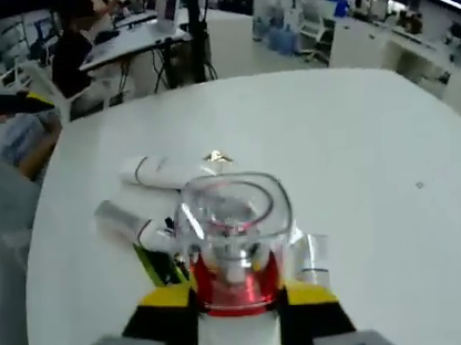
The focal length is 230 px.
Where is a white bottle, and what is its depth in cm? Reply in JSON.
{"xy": [152, 170], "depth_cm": 28.4}
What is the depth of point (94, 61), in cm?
40.6
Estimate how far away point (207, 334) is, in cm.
17.5
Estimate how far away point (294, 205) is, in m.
0.280
